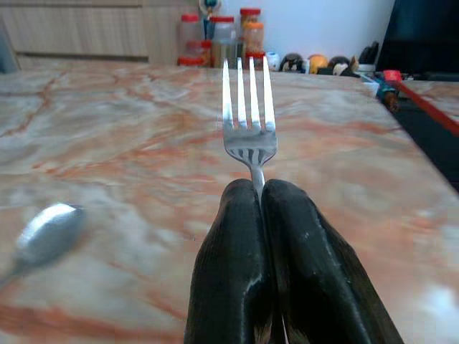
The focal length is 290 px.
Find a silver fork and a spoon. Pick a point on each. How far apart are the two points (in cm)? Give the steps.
Silver fork: pixel (252, 145), depth ≈ 12.7 cm
Spoon: pixel (51, 233), depth ≈ 22.4 cm
Offset across the image ≈ 16.0 cm
Depth offset = 22.4 - 12.7 = 9.7 cm
Total distance = sqrt(offset across the image^2 + depth offset^2) = sqrt(16.0^2 + 9.7^2) = 18.7 cm
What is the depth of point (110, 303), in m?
0.190
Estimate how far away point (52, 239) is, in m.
0.222
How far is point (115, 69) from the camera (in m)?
0.799
